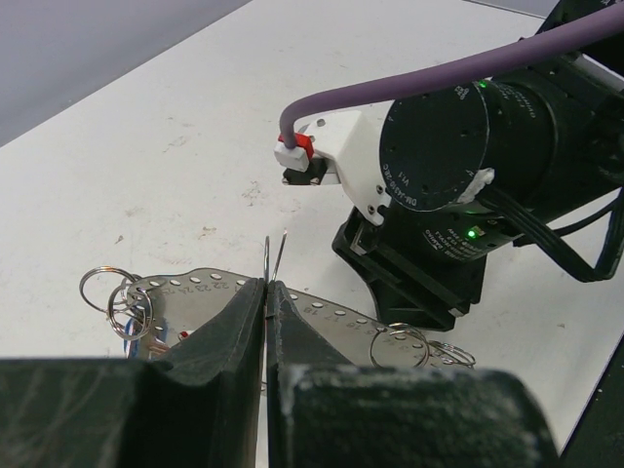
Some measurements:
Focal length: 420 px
### How far apart, point to point, are the spot at pixel (465, 206) and the spot at pixel (267, 125) (centimetres)? A rough figure will do. Tell me briefly.
Somewhere around 40 centimeters.

### Please estimate how far the spot at pixel (416, 104) lies from the spot at pixel (97, 441). (Unit: centimetres) A rough figure will do. Tell me briefly.
Roughly 17 centimeters in a straight line.

### What is the distance between the camera and the spot at pixel (265, 307) (centimetres)? A rough figure will do. Tell me briefly.
13 centimeters.

### What distance is the spot at pixel (416, 104) from the camera at (centimetres)? A rough figure will do. Tell me briefly.
Roughly 17 centimeters.

### Say the depth of the spot at pixel (97, 441). (Unit: centimetres) A rough figure will do. Tell me briefly.
Approximately 3 centimeters.

